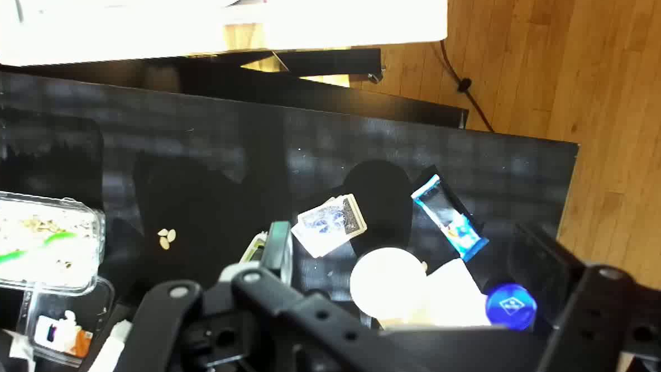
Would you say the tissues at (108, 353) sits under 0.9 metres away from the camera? yes
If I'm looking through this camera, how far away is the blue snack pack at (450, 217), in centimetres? 65.2 centimetres
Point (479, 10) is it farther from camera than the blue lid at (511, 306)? yes
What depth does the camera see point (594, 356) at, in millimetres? 78 millimetres
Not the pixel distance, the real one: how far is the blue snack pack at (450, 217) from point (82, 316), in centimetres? 64.2 centimetres
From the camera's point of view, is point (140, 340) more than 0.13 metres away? no
